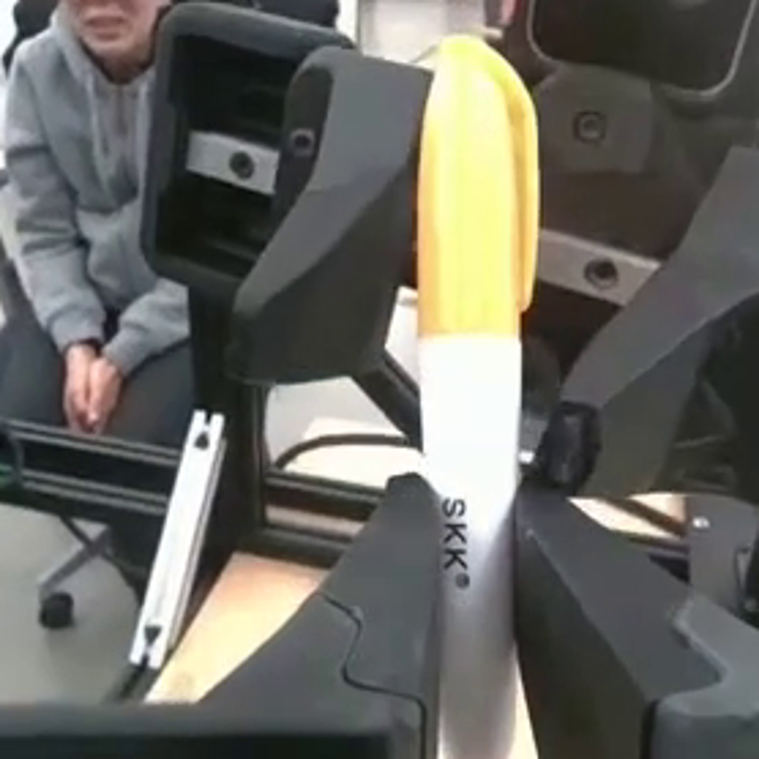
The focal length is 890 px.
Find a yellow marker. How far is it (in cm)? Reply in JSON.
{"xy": [479, 118], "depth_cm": 10.4}
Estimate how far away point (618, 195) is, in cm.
17.5
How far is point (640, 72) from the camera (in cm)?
17.3
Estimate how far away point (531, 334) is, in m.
0.19
